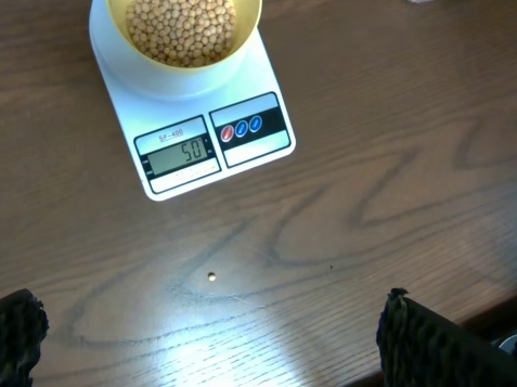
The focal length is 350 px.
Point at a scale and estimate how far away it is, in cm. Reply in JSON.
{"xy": [206, 126], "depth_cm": 32.9}
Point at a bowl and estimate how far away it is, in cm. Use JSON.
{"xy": [251, 14], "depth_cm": 28.4}
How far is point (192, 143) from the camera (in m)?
0.33
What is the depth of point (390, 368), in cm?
9.0
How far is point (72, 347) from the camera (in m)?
0.33
